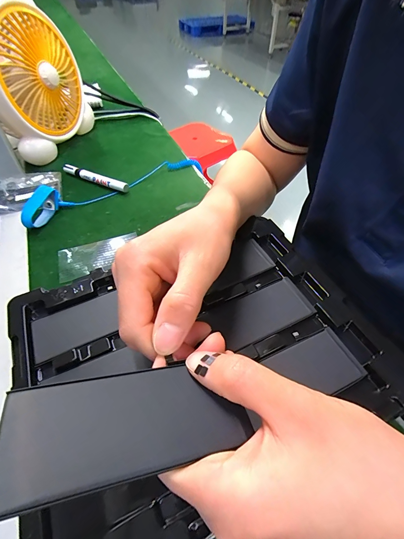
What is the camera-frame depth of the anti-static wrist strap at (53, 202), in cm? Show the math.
Edge pixels: (20, 219), (196, 159)
Actual size across the view ≈ 31.5 cm
Size in the image = √((196 - 20)² + (219 - 159)²) = 186 px
Focal length ≈ 280 px
Distance = focal length × actual size / size in the image = 280 × 31.5 / 186 = 47.4 cm
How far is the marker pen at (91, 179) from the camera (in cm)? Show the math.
Edge pixels: (62, 168), (128, 189)
Actual size across the view ≈ 12.3 cm
Size in the image = √((128 - 62)² + (189 - 168)²) = 69 px
Distance = focal length × actual size / size in the image = 280 × 12.3 / 69 = 49.9 cm
